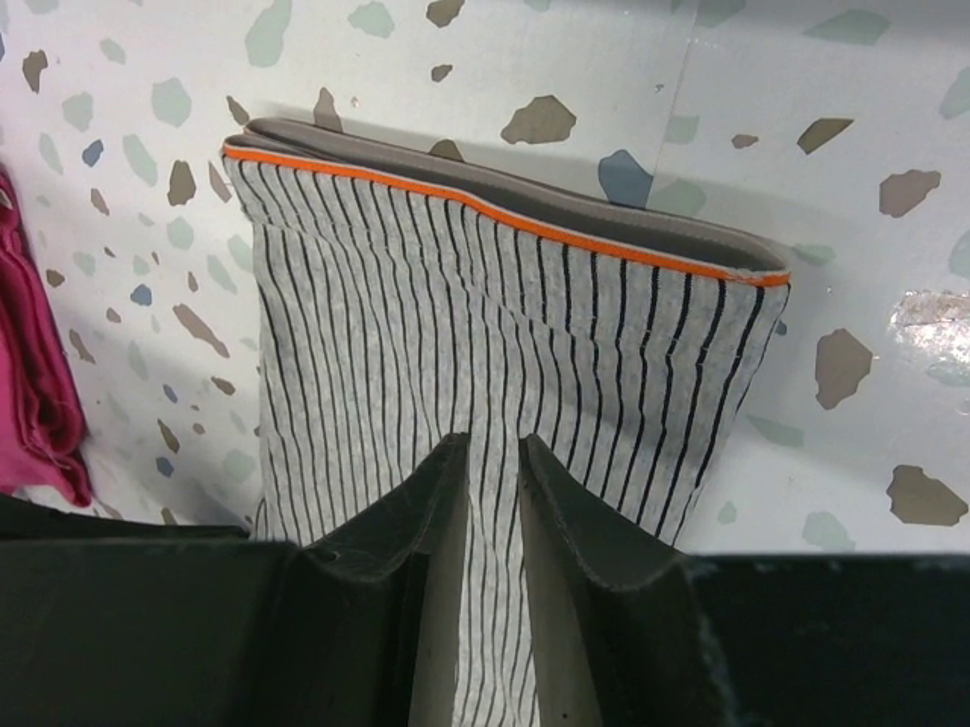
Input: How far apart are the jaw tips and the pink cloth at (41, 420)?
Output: 0.295 m.
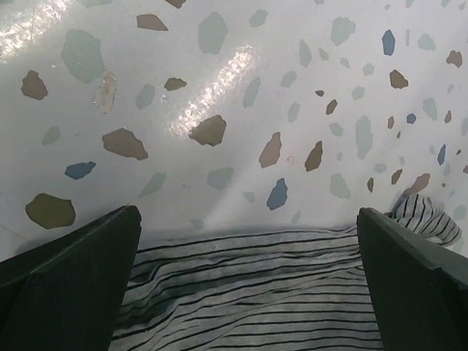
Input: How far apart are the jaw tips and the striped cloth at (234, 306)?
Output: 0.065 m.
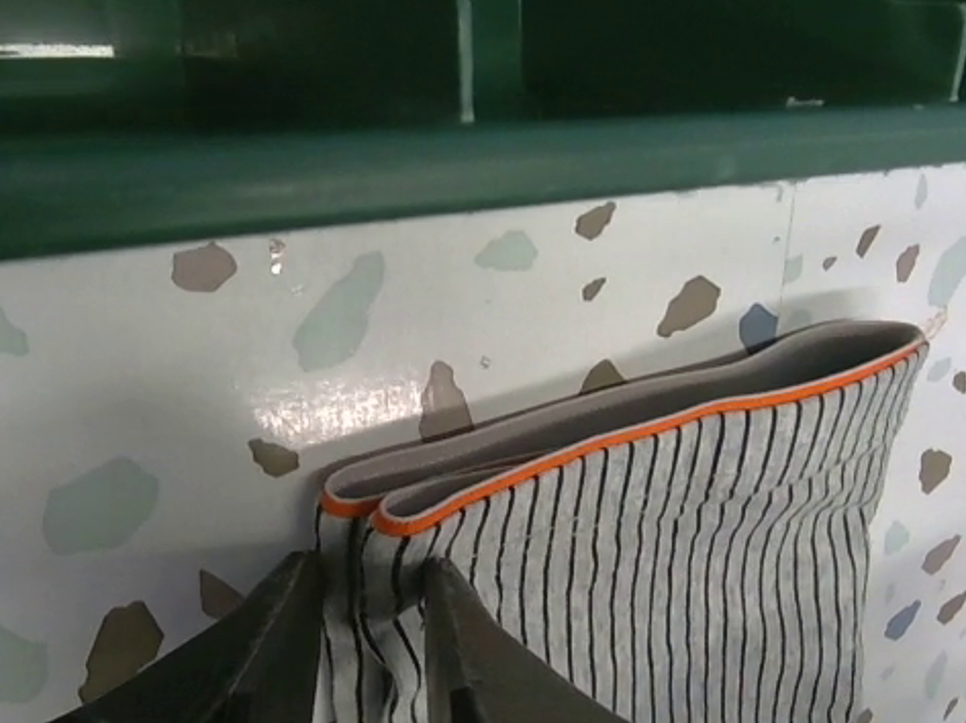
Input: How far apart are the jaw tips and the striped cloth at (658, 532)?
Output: 0.075 m.
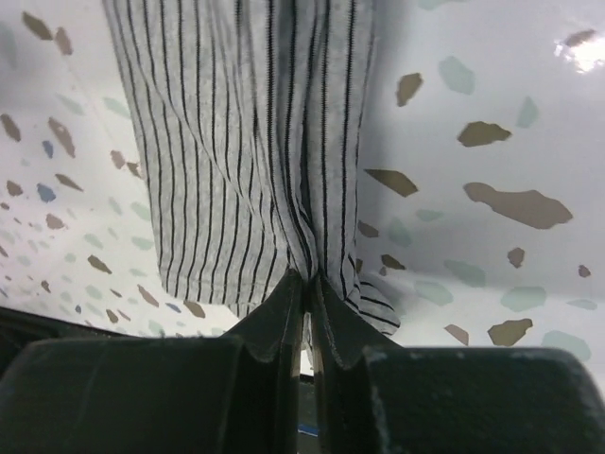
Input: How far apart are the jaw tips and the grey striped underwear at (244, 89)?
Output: 0.074 m.
